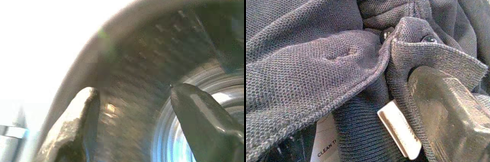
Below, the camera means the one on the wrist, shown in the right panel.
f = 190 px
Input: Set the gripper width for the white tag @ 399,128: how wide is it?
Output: roughly 0.010 meters
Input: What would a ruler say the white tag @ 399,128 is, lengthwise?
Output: roughly 0.026 meters
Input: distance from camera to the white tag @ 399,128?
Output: roughly 0.090 meters
